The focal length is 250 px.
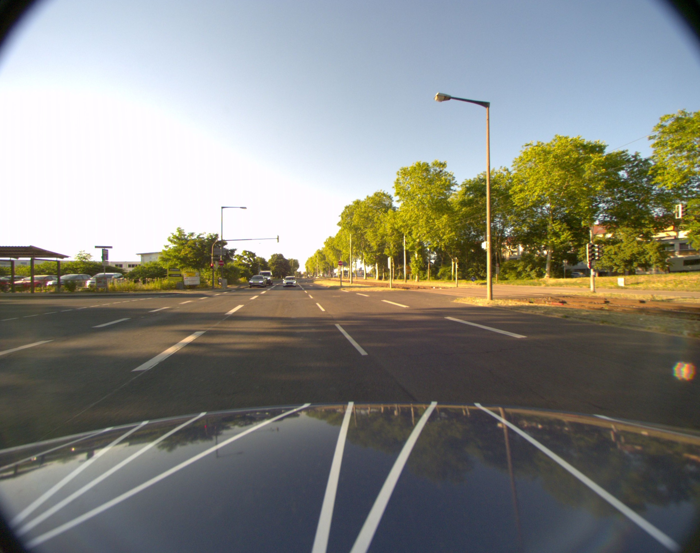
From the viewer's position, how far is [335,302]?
14441mm

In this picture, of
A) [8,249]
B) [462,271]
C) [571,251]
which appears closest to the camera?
[8,249]

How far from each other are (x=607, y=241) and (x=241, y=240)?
4544 cm

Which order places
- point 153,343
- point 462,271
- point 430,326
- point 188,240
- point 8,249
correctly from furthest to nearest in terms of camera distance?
point 462,271 → point 188,240 → point 8,249 → point 430,326 → point 153,343

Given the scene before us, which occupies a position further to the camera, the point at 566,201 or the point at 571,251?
the point at 571,251

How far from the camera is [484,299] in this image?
14831 millimetres

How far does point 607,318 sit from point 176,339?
12756 mm

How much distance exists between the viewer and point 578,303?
43.3ft

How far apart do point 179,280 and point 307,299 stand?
16.0 m

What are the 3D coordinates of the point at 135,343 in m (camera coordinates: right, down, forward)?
(-5.50, 1.63, 6.27)

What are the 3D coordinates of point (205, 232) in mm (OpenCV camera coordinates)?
(-17551, -5593, 29485)

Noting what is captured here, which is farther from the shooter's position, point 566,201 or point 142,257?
point 142,257

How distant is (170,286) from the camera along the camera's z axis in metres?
24.3

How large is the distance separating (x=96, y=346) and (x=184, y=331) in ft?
6.08

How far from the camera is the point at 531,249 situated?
132 ft

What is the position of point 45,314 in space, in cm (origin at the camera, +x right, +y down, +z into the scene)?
(-1339, 154, 1076)

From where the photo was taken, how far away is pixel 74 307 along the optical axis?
12.8 metres

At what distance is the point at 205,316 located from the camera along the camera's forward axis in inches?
396

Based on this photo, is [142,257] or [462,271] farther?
[142,257]

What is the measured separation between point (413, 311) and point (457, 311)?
1.87 m

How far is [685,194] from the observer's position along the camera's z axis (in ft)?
90.1

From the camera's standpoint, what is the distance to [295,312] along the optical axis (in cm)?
1102

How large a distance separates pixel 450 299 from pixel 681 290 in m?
21.3
